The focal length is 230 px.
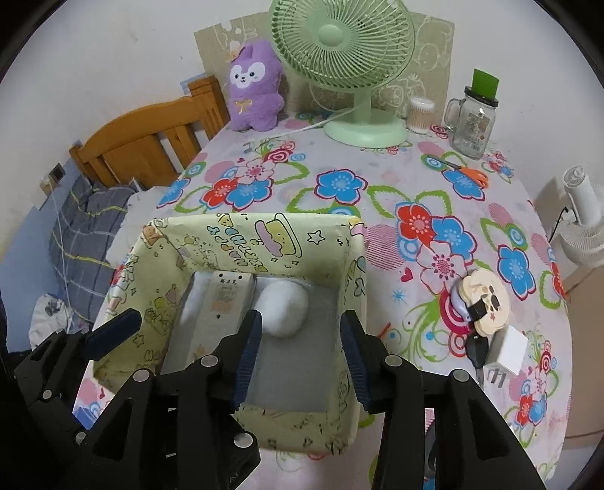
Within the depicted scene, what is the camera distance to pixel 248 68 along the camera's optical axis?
0.363m

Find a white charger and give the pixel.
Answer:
[506,351]

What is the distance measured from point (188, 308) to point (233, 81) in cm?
47.0

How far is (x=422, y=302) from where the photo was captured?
0.710 ft

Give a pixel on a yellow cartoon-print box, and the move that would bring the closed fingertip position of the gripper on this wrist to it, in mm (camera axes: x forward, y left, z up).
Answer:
[264,234], offset (54, 29, 56)

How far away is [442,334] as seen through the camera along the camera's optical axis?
0.635 ft

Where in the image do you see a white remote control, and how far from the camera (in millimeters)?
(223, 302), 213 millimeters

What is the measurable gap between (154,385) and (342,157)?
0.394 metres

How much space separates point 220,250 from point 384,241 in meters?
0.183

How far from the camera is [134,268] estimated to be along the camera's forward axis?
171mm

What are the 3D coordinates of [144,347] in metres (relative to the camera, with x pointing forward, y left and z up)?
(0.170, 0.146, -0.084)

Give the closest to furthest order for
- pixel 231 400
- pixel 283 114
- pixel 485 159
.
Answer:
pixel 231 400 → pixel 485 159 → pixel 283 114

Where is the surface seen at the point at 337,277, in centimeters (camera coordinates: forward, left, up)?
(21.7, -3.5, -1.9)

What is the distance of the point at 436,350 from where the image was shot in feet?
0.613

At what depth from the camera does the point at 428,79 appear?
1.128 feet

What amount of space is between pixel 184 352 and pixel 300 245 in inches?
6.44

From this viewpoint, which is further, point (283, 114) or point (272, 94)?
point (283, 114)

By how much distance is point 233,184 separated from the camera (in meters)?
0.359

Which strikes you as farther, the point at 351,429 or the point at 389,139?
the point at 389,139

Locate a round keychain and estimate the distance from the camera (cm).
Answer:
(487, 305), 18.1 cm

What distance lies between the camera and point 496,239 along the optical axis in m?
0.241
